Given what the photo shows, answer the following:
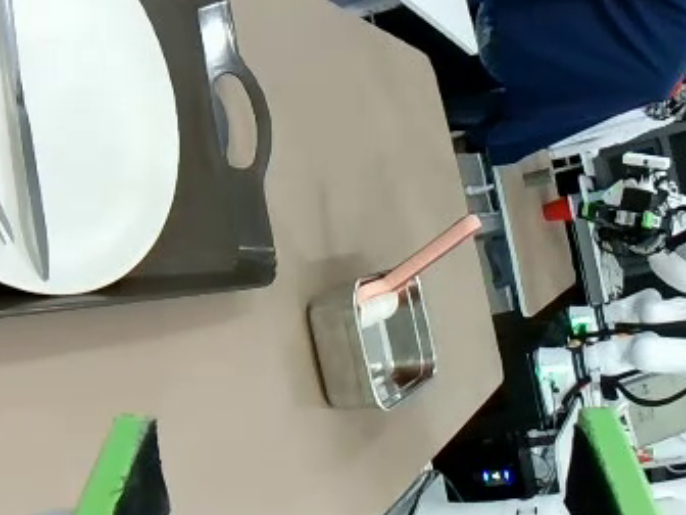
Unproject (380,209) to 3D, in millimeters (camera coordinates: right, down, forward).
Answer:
(46, -59, 907)

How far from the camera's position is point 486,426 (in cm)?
211.5

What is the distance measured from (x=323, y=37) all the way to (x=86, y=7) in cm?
43.9

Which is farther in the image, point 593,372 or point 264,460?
point 593,372

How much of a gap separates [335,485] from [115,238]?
34.4 cm

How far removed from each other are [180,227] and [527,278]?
1.818 meters

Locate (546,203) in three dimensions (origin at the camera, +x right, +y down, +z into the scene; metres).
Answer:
(0.752, -0.197, 2.674)

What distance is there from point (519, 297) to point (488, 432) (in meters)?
0.408

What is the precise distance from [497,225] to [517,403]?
0.517 metres

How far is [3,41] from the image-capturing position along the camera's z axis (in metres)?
0.390

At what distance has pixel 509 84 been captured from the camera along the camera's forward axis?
197.6cm

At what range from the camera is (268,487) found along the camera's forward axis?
1.882 feet

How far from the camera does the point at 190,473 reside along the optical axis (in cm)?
49.5

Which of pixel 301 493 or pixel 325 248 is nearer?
pixel 301 493

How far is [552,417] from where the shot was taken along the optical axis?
2168mm

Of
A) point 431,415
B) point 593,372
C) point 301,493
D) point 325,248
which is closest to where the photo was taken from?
point 301,493

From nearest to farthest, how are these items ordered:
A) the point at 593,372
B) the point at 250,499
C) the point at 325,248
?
the point at 250,499 < the point at 325,248 < the point at 593,372

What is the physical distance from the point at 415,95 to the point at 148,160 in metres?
0.720

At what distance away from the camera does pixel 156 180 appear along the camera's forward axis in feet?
1.606

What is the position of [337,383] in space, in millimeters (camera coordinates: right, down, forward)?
(-5, 115, 674)

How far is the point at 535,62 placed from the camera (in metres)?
1.912

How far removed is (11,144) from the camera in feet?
1.275
